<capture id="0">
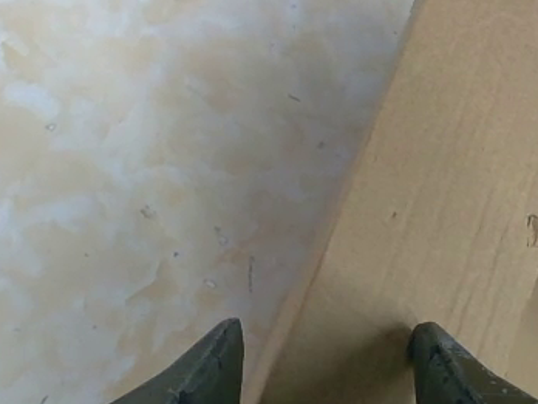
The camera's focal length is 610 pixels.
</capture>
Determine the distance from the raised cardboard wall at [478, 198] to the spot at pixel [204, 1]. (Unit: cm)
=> around 23.9 centimetres
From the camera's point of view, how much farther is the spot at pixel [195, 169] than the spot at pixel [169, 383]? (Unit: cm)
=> around 22.0 centimetres
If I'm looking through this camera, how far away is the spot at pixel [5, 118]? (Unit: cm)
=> around 30.7 centimetres
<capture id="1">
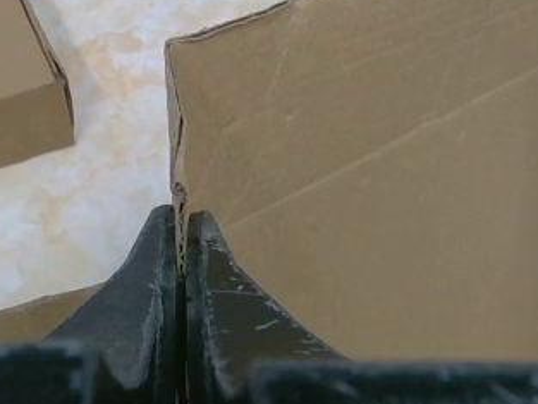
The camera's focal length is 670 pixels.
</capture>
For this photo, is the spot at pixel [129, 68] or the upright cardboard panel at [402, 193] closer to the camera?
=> the upright cardboard panel at [402, 193]
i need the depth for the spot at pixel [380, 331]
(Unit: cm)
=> around 25.6 centimetres
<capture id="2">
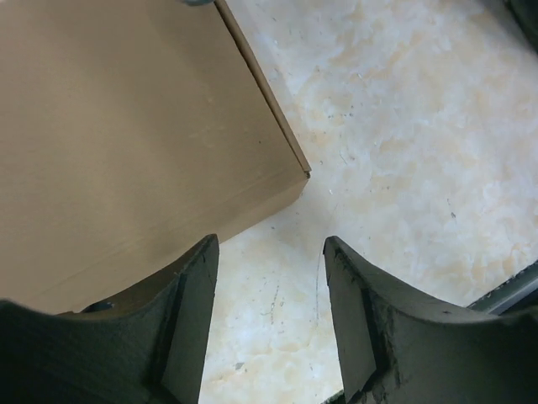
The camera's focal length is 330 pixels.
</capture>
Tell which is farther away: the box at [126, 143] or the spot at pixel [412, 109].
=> the spot at pixel [412, 109]
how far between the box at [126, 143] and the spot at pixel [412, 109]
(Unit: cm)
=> around 25.9 centimetres
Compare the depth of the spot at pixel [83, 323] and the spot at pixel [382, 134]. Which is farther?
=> the spot at pixel [382, 134]
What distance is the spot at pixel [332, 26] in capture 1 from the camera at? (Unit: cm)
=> around 18.9 centimetres
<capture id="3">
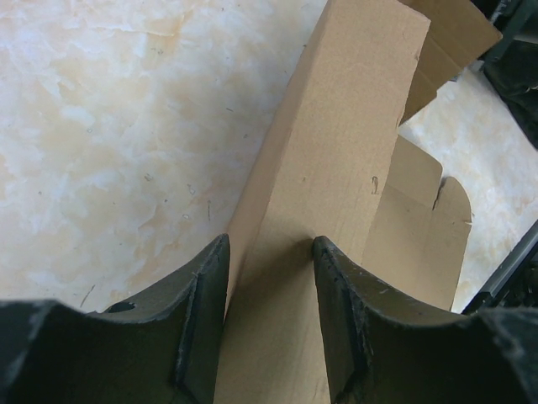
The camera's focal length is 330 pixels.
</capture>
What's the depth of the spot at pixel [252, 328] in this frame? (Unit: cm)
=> around 13.6 centimetres
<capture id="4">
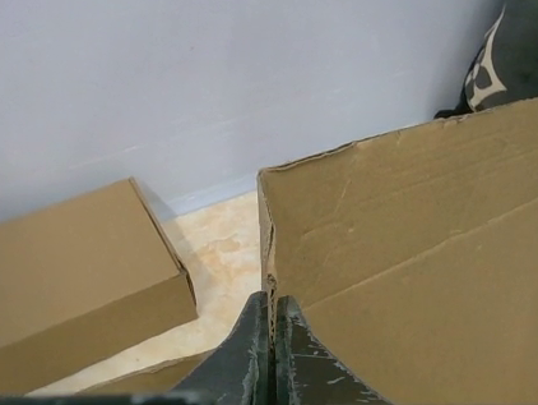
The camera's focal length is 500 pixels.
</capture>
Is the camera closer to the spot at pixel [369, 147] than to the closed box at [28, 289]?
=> yes
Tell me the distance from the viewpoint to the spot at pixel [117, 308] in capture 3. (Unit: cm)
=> around 7.3 centimetres
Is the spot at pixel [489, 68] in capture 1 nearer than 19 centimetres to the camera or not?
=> no
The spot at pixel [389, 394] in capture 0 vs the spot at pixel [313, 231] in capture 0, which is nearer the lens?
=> the spot at pixel [389, 394] in capture 0
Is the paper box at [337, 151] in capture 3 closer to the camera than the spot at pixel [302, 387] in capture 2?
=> yes
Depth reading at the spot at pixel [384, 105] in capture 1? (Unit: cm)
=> around 21.9 centimetres
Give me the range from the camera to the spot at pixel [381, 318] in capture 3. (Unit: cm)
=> around 6.1 centimetres
